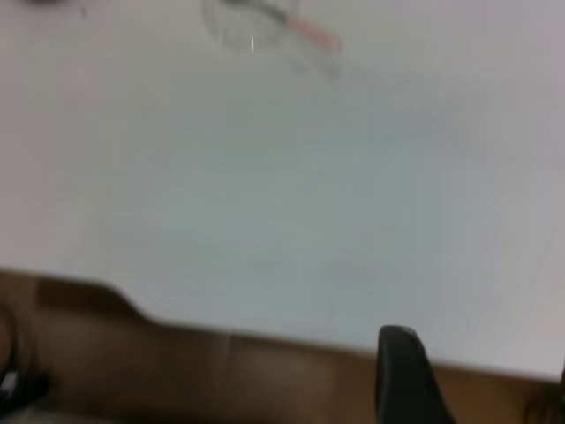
Question: Looking at this photo, what's the depth of the spoon at (309, 34)?
Answer: 49.3 centimetres

Question: How far back from the lens is pixel (536, 303)?
Answer: 44.4 centimetres

Question: How far does pixel (332, 151) lie from the point of view of this shot?
Answer: 47.3 centimetres

Question: How far off is pixel (187, 49) from whoever took this picture?
Answer: 49.3 centimetres

Question: distance from the spoon at (309, 34) to pixel (536, 303)?
Answer: 30.4 centimetres

Question: What depth does the camera see pixel (361, 166) at?
Answer: 47.0 centimetres

Question: Find the depth of pixel (18, 58).
Answer: 49.6 centimetres

